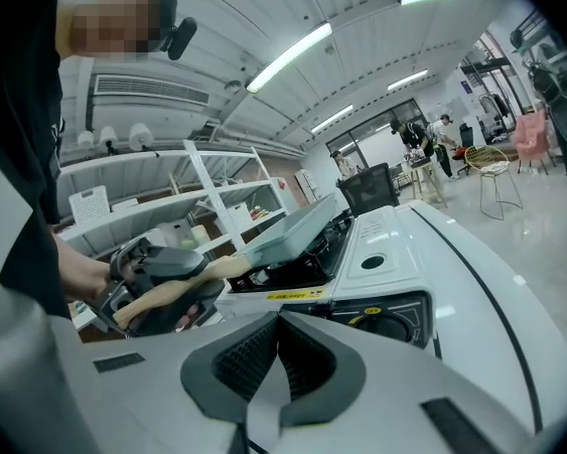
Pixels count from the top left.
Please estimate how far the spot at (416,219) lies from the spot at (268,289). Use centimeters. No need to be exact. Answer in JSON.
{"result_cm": 42}
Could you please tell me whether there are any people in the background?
Yes, there are people in the background.
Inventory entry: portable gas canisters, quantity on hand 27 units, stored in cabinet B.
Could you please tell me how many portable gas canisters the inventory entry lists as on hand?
The inventory entry lists 27 units on hand.
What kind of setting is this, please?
An indoor workshop or lab-like room
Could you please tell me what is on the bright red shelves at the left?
The shelves at the left are actually white rather than red, and they hold items such as a white basket.
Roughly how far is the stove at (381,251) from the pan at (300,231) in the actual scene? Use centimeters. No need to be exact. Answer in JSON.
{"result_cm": 11}
